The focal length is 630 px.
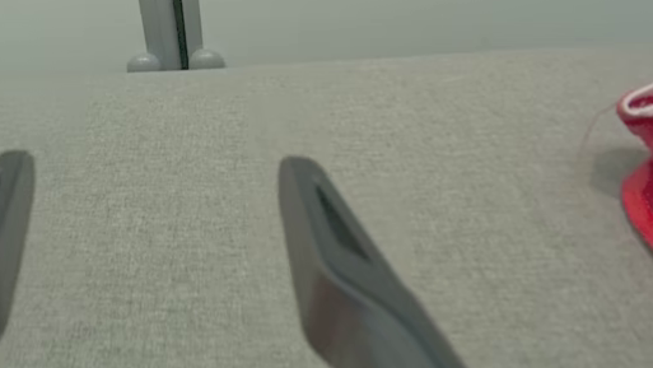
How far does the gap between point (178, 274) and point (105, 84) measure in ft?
0.619

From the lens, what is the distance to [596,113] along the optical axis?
33.4 centimetres

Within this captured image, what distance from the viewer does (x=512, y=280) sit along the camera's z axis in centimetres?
23.5

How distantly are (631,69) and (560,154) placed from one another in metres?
0.113

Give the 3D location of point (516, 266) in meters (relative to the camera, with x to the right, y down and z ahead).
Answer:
(0.063, 0.028, 0.242)

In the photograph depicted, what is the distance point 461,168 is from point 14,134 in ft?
0.724

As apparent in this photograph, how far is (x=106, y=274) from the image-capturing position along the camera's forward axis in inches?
8.73

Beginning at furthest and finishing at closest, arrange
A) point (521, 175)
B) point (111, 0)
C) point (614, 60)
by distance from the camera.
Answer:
point (111, 0) → point (614, 60) → point (521, 175)

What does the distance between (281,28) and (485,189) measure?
1.407 feet

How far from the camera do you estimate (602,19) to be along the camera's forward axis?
0.683 metres

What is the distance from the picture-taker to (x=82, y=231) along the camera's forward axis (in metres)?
0.241

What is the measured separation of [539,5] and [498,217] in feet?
1.532

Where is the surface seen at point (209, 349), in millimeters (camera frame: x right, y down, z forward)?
(-37, 53, 201)

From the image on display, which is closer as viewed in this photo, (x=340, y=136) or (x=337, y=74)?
(x=340, y=136)

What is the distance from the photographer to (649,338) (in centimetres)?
22.1

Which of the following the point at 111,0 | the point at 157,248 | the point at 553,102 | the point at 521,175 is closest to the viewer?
the point at 157,248

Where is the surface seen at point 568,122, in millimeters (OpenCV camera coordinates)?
(110, -30, 326)

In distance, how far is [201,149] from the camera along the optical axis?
0.295 metres

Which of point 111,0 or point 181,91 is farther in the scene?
point 111,0

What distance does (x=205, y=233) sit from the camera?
0.244m

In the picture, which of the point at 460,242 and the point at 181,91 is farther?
the point at 181,91

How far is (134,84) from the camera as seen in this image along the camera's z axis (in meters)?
0.366

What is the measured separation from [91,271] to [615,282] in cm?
18.1
